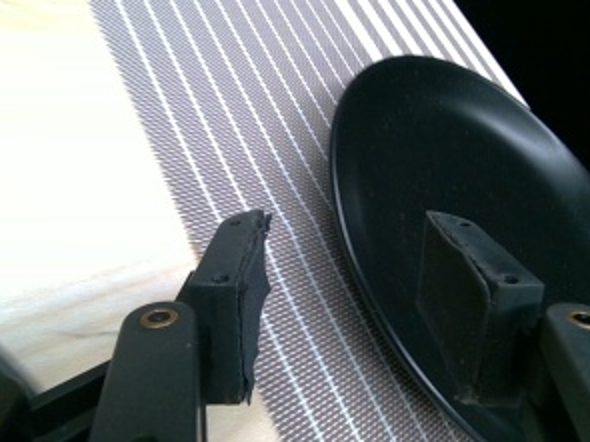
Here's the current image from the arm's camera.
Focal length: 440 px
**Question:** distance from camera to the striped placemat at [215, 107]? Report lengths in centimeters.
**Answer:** Relative to the camera, the striped placemat at [215, 107] sits at a depth of 18.5 centimeters.

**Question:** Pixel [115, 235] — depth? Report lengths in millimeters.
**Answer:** Pixel [115, 235] lies at roughly 141 millimeters from the camera.

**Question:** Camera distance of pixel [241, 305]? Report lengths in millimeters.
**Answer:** The z-distance from the camera to pixel [241, 305] is 78 millimeters.

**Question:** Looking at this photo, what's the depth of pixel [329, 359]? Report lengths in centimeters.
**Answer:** Pixel [329, 359] is at a depth of 15.4 centimeters.

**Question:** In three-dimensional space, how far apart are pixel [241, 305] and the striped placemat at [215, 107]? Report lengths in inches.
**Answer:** Measured in 3D, the distance from pixel [241, 305] to the striped placemat at [215, 107] is 5.0 inches.

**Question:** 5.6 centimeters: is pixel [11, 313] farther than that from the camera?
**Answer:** Yes.

